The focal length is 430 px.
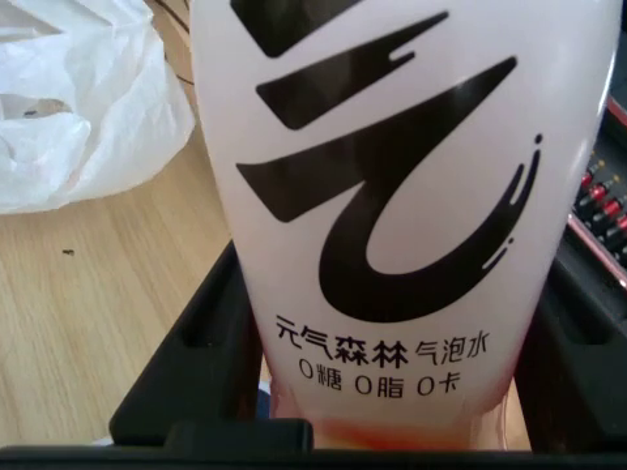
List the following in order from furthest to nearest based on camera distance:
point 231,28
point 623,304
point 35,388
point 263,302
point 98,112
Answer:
1. point 623,304
2. point 98,112
3. point 35,388
4. point 263,302
5. point 231,28

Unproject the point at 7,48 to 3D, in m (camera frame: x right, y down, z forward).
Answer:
(-0.205, -0.125, 0.301)

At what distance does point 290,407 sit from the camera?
0.301ft

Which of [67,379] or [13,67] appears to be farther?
[13,67]

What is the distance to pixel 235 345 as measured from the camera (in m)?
0.080

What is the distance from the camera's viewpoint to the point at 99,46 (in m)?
0.327

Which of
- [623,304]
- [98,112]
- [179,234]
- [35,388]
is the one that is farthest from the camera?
[623,304]

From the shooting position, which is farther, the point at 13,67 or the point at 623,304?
the point at 623,304

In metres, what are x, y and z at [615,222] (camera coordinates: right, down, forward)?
(1.127, -0.046, 1.488)

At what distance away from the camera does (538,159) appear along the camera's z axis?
0.192 feet

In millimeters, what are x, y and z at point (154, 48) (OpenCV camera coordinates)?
(-126, -149, 349)

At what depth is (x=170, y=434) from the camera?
6.2 centimetres

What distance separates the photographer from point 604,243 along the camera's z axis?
1489 millimetres

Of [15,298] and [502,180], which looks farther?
[15,298]

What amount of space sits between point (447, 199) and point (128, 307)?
0.829ft

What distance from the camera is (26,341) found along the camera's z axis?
212 mm

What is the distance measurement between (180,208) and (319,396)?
330mm

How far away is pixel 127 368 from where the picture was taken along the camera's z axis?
0.239m

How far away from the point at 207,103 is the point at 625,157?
6.315 feet

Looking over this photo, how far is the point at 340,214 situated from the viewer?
63 millimetres

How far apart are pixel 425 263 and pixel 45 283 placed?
0.239 meters

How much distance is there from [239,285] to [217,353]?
0.064ft

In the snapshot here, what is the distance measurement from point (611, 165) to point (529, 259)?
1.864 meters
